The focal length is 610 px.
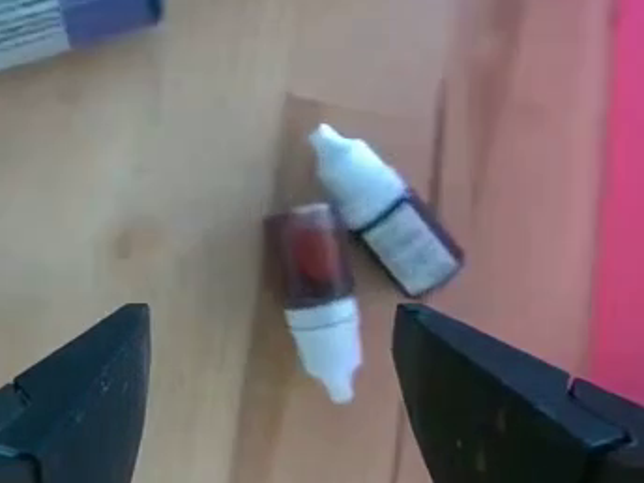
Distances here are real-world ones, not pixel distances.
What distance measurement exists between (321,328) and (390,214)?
0.032m

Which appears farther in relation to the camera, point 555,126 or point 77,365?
point 555,126

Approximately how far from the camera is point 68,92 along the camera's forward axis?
5.59 inches

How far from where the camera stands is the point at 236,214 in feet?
0.507

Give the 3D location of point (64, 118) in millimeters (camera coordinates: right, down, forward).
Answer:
(-63, -30, 141)

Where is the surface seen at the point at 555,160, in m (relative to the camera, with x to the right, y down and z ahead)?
(0.066, -0.024, 0.187)

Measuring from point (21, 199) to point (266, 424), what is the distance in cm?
8.2

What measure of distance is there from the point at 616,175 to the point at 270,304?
11.2 cm

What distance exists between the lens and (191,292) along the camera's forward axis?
15.0 cm

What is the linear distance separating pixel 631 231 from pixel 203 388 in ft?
0.438

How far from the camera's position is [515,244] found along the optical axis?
0.181 m

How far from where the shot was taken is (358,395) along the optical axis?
0.534ft

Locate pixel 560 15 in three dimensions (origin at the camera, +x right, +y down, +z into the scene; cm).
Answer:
(6.9, -6.7, 19.1)

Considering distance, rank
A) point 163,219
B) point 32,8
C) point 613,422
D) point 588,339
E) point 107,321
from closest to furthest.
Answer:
point 613,422
point 107,321
point 32,8
point 163,219
point 588,339

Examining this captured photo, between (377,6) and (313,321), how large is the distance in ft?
0.293

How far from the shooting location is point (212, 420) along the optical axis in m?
0.150

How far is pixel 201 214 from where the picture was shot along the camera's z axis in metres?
0.151

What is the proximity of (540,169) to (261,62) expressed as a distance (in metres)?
0.086

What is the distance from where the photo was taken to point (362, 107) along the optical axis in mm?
168

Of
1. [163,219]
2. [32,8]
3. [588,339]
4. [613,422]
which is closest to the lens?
[613,422]

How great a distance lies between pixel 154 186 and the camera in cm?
14.8

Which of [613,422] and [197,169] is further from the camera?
[197,169]

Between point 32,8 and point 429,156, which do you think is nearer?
point 32,8
